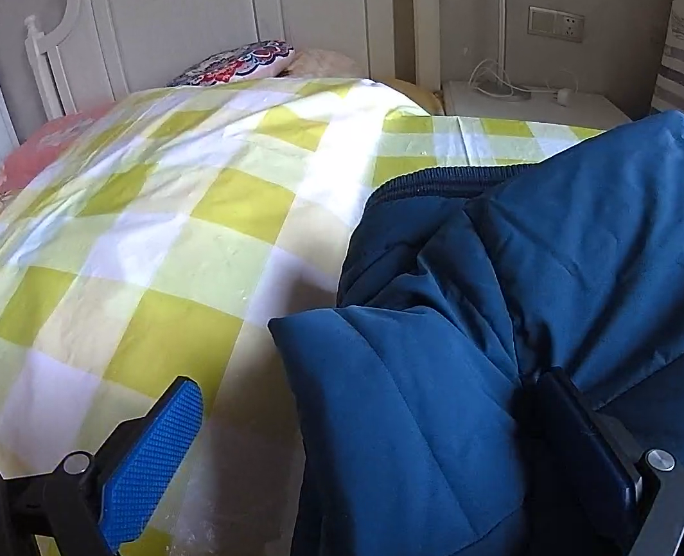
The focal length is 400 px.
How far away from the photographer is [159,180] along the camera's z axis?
0.823ft

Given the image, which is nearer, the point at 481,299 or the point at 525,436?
the point at 525,436

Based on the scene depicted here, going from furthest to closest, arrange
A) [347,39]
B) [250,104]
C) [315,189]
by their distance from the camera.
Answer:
[347,39] → [250,104] → [315,189]

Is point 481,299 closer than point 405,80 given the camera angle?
Yes

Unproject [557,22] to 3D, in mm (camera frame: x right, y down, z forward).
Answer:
(571, -694, 792)

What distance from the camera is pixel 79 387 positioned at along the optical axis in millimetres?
150

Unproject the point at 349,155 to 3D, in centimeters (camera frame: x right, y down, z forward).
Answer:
(0.6, -10.3, 32.5)

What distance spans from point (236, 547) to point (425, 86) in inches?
42.89

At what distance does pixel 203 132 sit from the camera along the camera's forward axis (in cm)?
29.7

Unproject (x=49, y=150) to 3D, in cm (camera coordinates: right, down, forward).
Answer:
(-87.9, -36.7, 89.8)

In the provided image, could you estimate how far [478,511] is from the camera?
7.8 centimetres

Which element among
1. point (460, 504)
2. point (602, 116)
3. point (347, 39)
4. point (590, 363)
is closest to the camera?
point (460, 504)

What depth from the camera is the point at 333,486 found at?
3.16 inches

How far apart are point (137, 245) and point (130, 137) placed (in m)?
0.184

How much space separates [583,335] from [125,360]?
189 millimetres

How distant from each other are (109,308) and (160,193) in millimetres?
94

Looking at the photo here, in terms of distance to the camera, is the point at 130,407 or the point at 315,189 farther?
the point at 315,189

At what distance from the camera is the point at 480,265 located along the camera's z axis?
121 millimetres

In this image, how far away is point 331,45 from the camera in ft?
3.126

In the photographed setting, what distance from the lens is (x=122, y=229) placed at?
8.61 inches

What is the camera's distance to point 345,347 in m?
0.097

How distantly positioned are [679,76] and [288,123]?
929 millimetres

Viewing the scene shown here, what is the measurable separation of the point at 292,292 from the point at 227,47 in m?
1.071
